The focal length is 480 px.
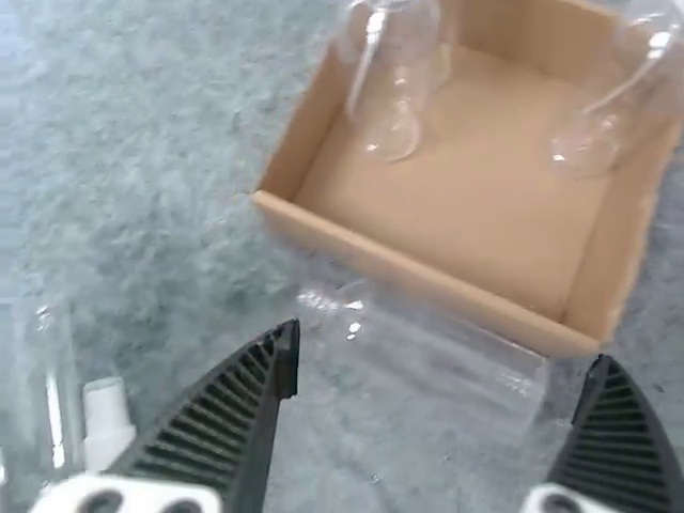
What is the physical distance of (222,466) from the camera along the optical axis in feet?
0.274

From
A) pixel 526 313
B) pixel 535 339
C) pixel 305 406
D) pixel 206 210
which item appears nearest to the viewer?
pixel 526 313

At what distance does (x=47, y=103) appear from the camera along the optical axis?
28.7 cm

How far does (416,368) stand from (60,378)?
6.89 inches

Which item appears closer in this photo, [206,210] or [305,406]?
[305,406]

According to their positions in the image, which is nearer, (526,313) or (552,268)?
(526,313)

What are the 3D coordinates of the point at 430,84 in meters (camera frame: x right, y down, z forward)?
(0.044, -0.098, 0.274)

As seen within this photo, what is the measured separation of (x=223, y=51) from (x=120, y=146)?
0.274 feet

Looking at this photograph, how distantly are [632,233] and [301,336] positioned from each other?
0.508ft

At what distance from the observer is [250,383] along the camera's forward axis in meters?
0.106

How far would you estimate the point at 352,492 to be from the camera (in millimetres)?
218

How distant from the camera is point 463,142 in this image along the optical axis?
0.263m

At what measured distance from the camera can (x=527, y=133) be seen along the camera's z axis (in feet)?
0.862

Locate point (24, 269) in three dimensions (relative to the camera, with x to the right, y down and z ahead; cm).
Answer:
(-17.4, 0.7, 25.6)

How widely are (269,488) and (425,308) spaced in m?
0.111

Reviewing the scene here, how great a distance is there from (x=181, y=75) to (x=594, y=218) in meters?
0.245

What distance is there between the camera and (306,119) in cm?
23.0

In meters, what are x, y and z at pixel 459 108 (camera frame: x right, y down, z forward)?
(0.060, -0.083, 0.270)

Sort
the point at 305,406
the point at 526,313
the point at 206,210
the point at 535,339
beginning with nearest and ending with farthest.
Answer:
the point at 526,313 → the point at 535,339 → the point at 305,406 → the point at 206,210

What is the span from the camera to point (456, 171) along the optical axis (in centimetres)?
25.9

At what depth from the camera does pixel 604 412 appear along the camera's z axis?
96 mm

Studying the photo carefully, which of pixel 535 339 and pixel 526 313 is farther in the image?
pixel 535 339

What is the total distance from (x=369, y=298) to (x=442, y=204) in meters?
0.064
